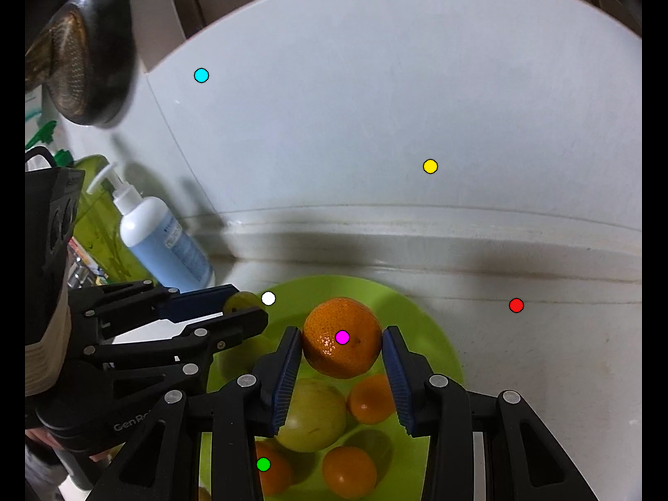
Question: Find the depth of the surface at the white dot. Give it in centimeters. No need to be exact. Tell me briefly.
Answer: The depth is 22 cm.

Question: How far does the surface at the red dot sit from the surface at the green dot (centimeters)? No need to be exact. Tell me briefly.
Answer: Around 23 cm.

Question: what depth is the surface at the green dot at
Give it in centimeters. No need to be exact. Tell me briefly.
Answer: Roughly 11 cm from the viewpoint.

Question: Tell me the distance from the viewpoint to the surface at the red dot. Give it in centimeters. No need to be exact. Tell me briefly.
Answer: 18 cm, roughly.

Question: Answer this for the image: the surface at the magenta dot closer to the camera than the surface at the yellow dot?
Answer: Yep

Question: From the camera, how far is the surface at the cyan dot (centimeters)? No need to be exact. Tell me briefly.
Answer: That's 15 cm.

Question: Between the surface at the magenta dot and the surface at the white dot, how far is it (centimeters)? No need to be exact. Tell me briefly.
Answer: Straight line: 13 cm.

